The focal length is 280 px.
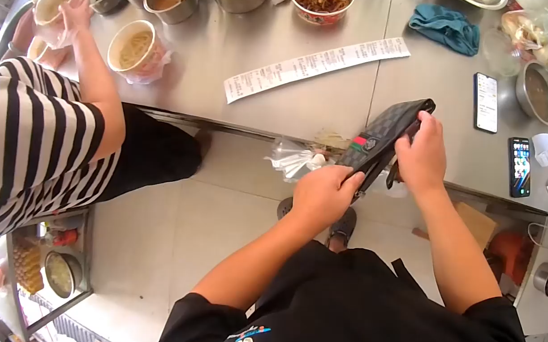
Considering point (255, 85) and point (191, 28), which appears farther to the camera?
point (191, 28)

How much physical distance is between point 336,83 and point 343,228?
2.624ft

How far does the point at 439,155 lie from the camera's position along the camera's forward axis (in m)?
0.378

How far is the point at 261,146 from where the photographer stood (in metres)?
1.382

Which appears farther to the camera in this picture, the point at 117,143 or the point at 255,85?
the point at 255,85

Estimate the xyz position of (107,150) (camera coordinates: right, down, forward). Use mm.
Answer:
(-272, -34, 388)

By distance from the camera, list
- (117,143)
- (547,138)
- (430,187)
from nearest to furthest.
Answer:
(430,187) < (117,143) < (547,138)

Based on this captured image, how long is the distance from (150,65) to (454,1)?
86.7 cm

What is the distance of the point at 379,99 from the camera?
578 millimetres

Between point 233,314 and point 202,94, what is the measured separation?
0.607 metres

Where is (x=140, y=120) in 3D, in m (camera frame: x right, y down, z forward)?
(-0.544, -0.200, 1.015)

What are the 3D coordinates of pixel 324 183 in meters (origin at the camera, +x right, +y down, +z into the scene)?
(0.072, 0.018, 0.392)

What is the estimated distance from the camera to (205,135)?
4.383ft

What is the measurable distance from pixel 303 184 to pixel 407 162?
0.542ft

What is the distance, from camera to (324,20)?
0.552m

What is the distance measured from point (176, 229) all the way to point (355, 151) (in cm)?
116.5

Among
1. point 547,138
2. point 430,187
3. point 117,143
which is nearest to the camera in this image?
point 430,187

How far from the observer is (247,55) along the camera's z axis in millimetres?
701

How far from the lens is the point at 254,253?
14.51 inches

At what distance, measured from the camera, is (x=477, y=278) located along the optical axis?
11.21 inches

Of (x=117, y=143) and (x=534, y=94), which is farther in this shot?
(x=534, y=94)

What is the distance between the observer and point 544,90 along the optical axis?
0.493m

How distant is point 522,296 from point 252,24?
145.2 cm
